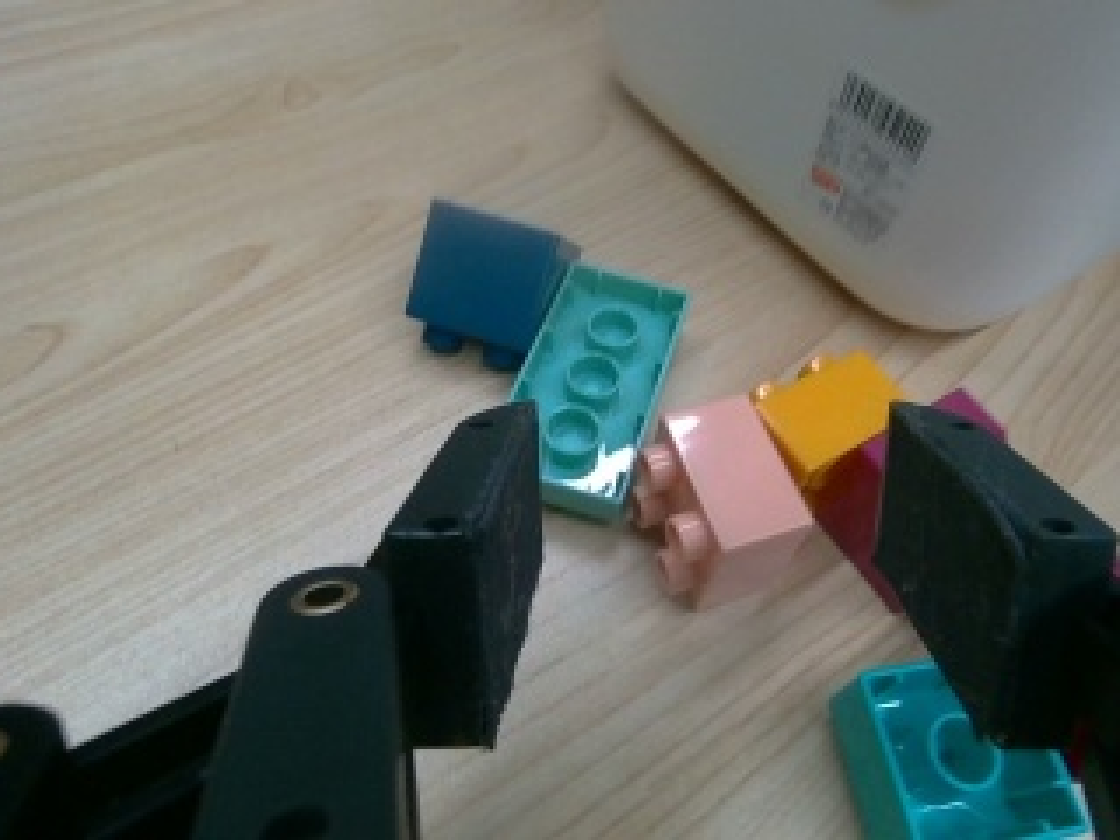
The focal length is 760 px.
Question: How do the pink brick at pixel (729, 509) and the mint plate compare, which is closer to the camera? Reply in plain English.
Answer: The pink brick is the nearer one.

Question: How do the teal brick at pixel (946, 771) and the orange brick at pixel (834, 407) compare, which is closer to the camera? Reply in plain English.
Answer: The teal brick is the nearer one.

Question: Distance, the pink brick at pixel (729, 509) to the orange brick at pixel (834, 407), in centimetres? Reply in plain English.
Answer: Just about 3.5 cm.

Question: Do you know how wide the orange brick at pixel (834, 407) is, in centimetres? Reply in plain English.
Answer: About 2.0 cm across.

Question: i need the depth for the barcode label
Report lengths in centimetres. Reply in plain English.
Answer: 17.5 cm.

Question: Any idea how far the barcode label at pixel (866, 148) is from the mint plate at pixel (603, 376), in centimetres? Reply in plain English.
Answer: 8.1 cm

Question: How far does the dark blue brick at pixel (481, 278) lie from the point of view of this shot, in centimetres? Reply in plain English.
Answer: Roughly 17.8 cm.

